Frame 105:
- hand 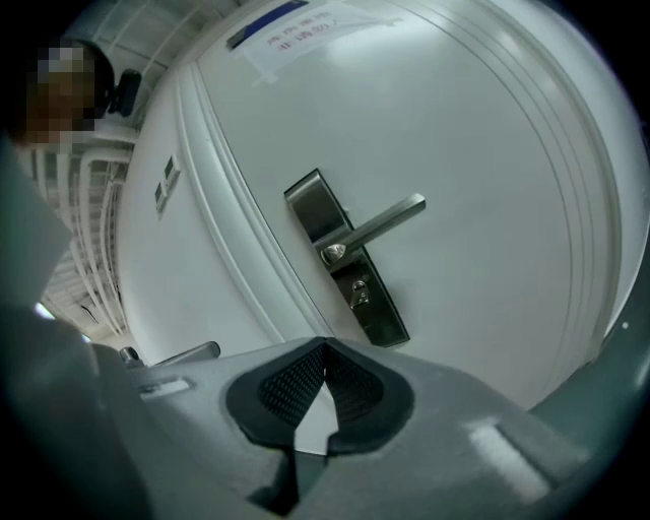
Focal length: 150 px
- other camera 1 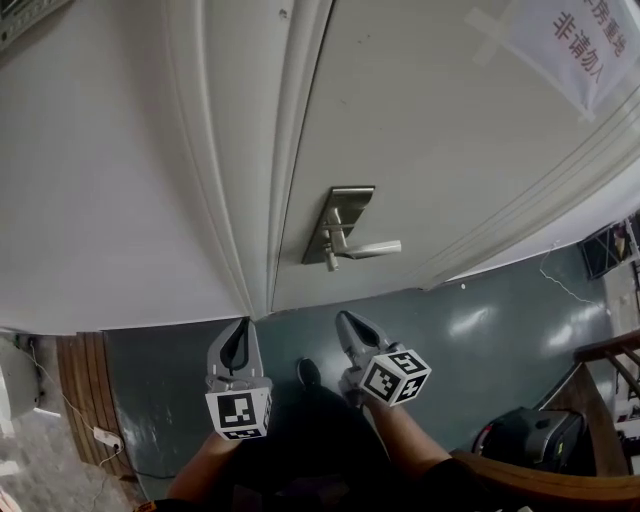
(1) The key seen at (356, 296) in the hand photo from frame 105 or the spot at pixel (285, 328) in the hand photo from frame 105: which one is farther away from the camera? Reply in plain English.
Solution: Probably the spot at pixel (285, 328) in the hand photo from frame 105.
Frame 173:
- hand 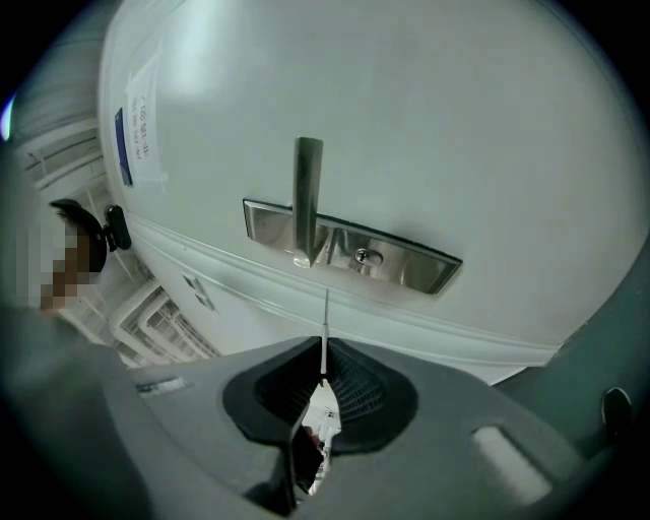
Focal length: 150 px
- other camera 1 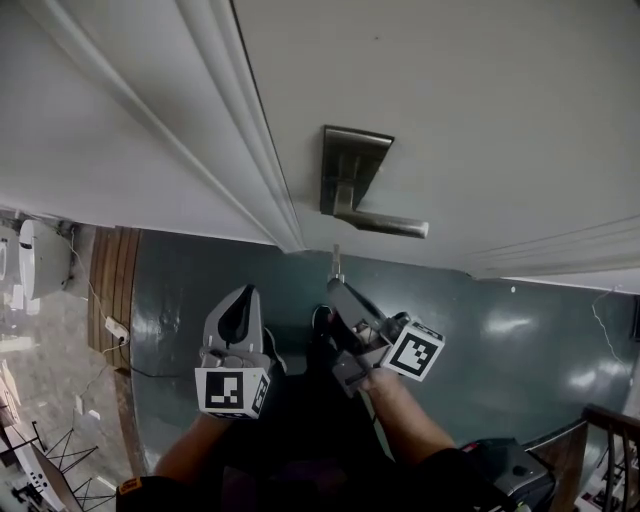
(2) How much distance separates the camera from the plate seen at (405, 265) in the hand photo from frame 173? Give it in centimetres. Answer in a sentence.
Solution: I'd say 18.8 cm.
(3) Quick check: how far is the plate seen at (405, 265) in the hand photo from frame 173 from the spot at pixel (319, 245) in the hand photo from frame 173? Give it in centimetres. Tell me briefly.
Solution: Around 11.7 cm, point to point.
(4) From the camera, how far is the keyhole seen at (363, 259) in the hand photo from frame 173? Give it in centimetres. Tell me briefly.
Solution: Approximately 20.0 cm.
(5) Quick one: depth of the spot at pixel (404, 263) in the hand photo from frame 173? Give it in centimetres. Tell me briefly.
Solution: 18.6 cm or so.
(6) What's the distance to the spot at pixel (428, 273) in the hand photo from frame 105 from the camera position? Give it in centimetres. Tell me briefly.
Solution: Maybe 20.8 cm.
